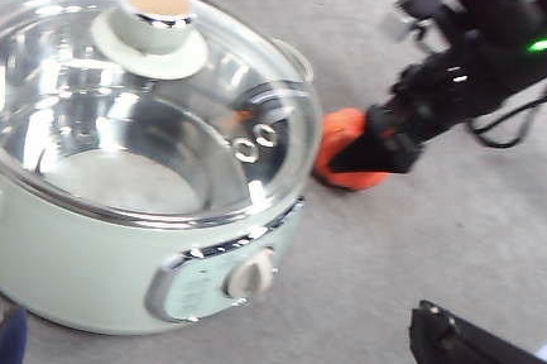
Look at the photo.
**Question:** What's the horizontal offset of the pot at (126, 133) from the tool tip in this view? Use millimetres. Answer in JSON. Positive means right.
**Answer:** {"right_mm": -81}

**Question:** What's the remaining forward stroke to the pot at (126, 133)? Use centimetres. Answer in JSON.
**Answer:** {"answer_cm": 37.0}

